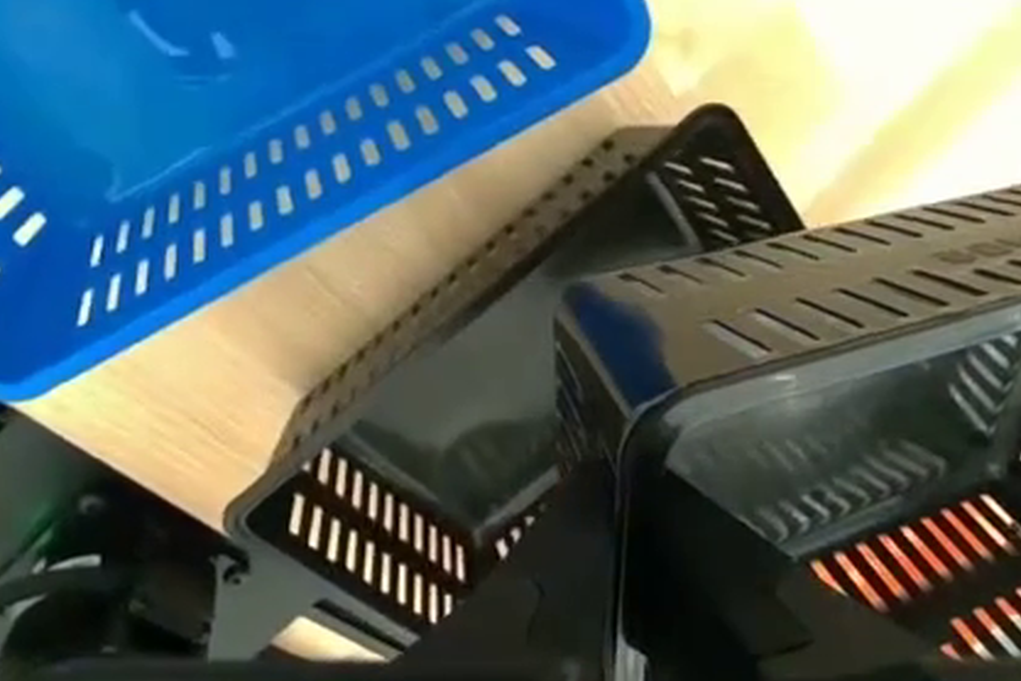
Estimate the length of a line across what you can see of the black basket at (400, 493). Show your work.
Actual span ≈ 16.0 cm
Edge pixels: (304, 578), (747, 135)
Apparent span = √((747 − 304)² + (578 − 135)²) = 626 px
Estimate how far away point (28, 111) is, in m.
0.191
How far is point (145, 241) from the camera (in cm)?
18.7
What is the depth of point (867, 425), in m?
0.186
